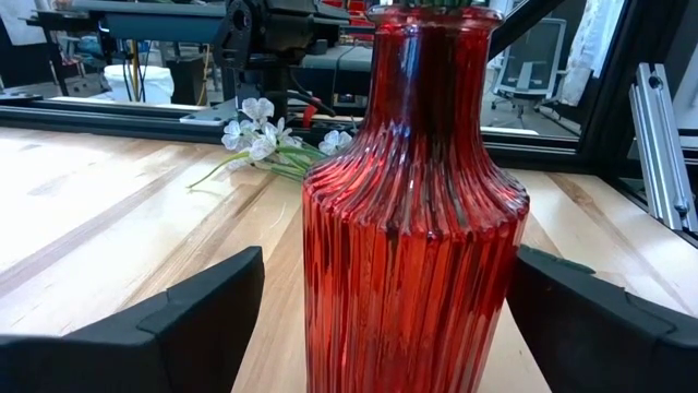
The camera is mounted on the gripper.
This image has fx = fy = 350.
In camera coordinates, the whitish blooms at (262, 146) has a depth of 11.2 inches.
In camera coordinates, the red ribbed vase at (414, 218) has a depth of 2.8 inches.
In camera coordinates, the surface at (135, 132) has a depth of 15.5 inches.
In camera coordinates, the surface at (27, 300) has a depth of 6.5 inches.
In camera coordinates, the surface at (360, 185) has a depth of 3.0 inches.
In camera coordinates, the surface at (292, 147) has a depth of 12.0 inches.
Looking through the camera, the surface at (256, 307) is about 3.9 inches away.
